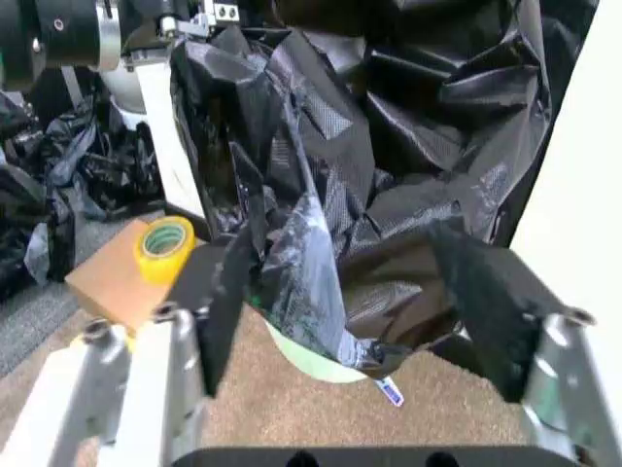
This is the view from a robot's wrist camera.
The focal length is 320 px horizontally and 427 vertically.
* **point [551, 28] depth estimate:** 28.5 cm
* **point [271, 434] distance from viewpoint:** 54.1 cm
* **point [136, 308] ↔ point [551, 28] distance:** 70.4 cm
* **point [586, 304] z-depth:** 46.6 cm
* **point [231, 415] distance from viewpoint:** 55.0 cm
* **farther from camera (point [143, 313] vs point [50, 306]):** Point [50, 306]
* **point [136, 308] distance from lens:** 62.4 cm
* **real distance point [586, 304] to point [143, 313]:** 75.5 cm
